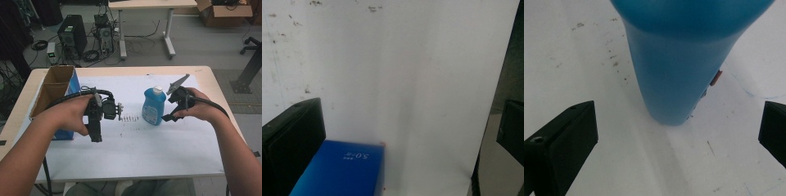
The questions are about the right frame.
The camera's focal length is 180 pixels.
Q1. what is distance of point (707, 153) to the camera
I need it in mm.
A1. 178

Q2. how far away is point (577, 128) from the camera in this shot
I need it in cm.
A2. 8

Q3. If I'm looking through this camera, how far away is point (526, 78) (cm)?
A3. 21

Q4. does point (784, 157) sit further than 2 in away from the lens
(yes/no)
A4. Yes.

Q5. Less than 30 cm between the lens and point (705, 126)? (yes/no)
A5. Yes.

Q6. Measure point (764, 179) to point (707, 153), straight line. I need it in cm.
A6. 6

